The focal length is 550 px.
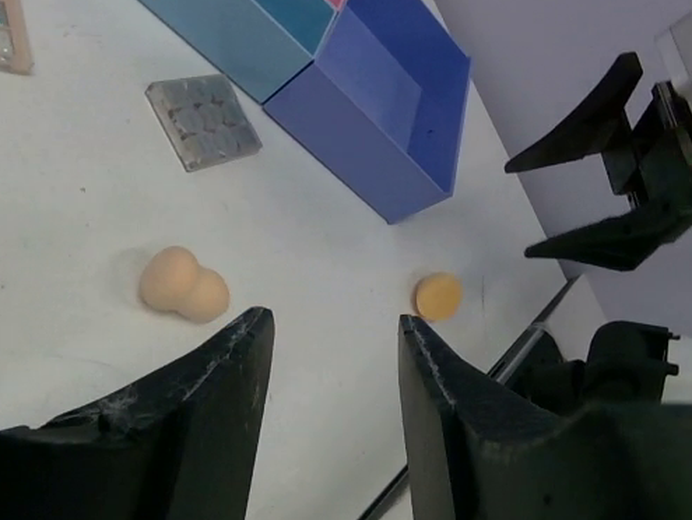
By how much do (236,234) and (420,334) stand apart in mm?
299

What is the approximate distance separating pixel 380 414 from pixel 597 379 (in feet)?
0.71

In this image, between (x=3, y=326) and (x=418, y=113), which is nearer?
(x=3, y=326)

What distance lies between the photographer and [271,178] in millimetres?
445

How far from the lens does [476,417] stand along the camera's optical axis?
0.252 feet

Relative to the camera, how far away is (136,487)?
2.38 inches

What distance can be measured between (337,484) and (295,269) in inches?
6.38

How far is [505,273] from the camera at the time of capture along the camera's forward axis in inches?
26.18

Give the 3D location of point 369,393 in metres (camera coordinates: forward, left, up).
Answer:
(0.442, -0.019, -0.108)

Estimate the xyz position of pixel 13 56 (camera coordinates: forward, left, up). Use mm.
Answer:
(326, 197, 121)

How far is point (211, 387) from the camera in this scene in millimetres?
91

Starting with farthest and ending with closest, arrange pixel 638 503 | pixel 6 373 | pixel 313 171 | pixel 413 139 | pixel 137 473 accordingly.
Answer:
pixel 413 139
pixel 313 171
pixel 6 373
pixel 137 473
pixel 638 503

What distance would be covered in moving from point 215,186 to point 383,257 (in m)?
0.18

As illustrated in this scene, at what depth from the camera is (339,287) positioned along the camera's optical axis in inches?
18.00

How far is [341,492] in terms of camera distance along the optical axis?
391 millimetres

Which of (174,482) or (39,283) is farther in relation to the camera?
(39,283)

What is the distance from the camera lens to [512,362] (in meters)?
0.60

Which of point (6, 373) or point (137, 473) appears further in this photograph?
point (6, 373)

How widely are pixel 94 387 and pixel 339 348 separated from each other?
0.19 metres

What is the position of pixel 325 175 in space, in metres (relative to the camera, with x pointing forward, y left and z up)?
(0.491, 0.019, 0.075)

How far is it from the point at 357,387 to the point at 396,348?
6.3 centimetres

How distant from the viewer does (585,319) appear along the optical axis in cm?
76.7

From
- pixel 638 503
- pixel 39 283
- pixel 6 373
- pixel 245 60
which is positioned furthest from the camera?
pixel 245 60
